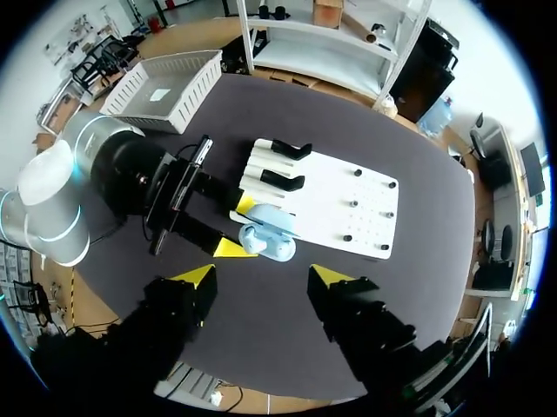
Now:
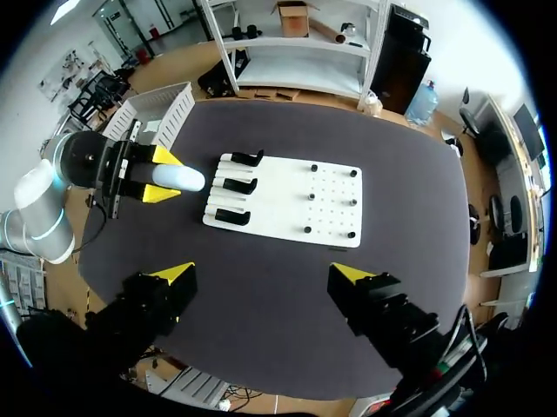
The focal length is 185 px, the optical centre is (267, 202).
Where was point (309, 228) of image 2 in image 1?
[350, 237]
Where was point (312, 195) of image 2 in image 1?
[356, 202]
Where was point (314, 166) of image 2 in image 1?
[358, 171]
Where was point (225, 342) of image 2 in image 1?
[244, 349]
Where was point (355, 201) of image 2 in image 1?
[392, 214]
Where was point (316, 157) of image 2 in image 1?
[355, 160]
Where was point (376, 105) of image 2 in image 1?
[392, 109]
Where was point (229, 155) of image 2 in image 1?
[267, 142]
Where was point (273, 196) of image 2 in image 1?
[315, 198]
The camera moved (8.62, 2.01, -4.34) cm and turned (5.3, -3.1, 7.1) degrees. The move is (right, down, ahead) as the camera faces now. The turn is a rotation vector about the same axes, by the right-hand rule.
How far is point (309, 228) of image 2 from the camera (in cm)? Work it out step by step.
Match in image 1: (350, 237)
Lens distortion: too large to triangulate
Depth by eye ~ 30.9 cm
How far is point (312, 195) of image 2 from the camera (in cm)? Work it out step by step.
Match in image 1: (356, 202)
Lens distortion: too large to triangulate
Depth by eye ~ 32.5 cm
